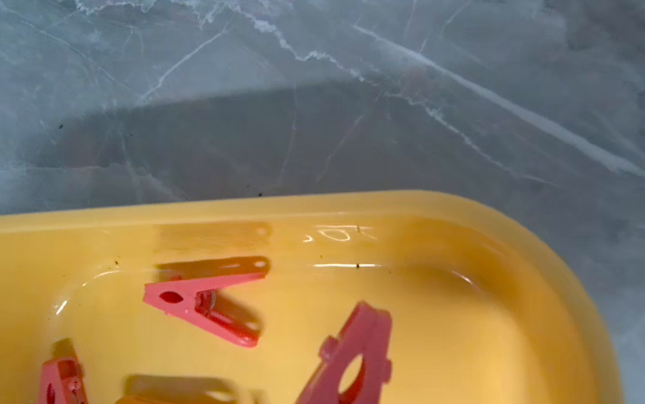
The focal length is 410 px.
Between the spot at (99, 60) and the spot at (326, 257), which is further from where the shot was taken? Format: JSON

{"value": "spot at (99, 60)"}

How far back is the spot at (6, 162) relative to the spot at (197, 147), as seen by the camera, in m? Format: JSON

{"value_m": 0.032}

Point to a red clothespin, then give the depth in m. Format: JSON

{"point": [323, 390], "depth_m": 0.093}

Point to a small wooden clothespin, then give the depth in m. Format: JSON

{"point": null, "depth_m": null}

